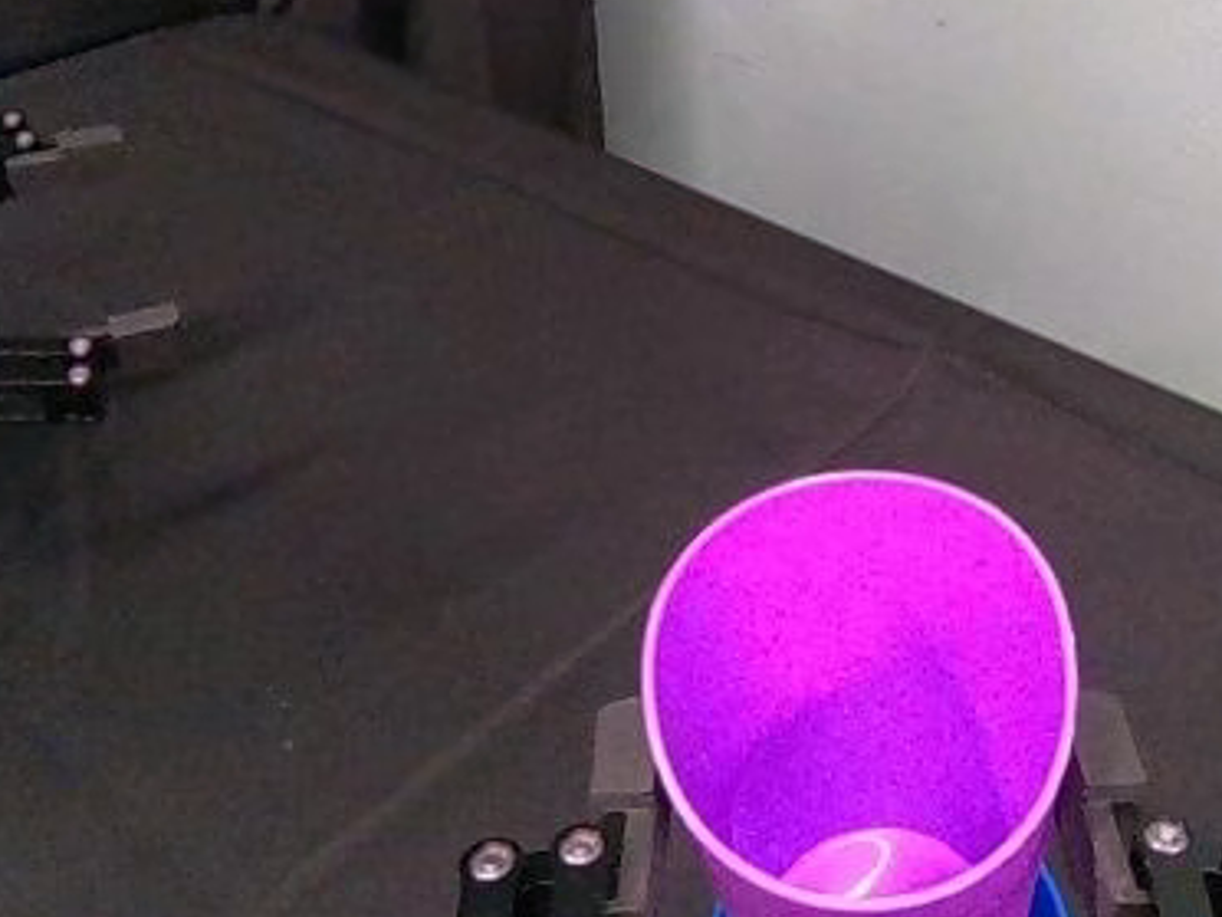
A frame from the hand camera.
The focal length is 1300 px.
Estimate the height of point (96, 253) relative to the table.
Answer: 0 mm
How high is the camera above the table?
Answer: 301 mm
